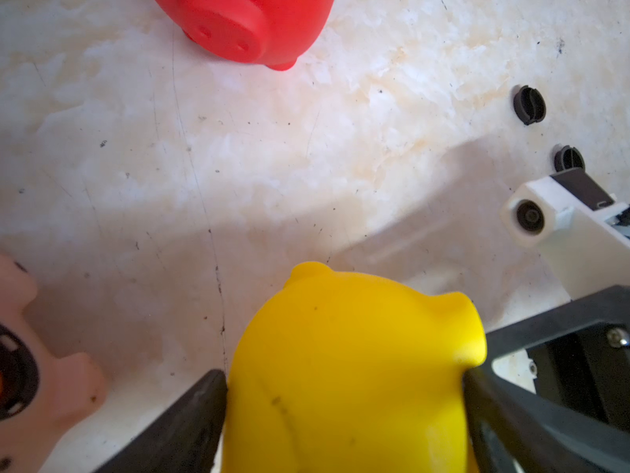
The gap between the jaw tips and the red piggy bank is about 14 centimetres.
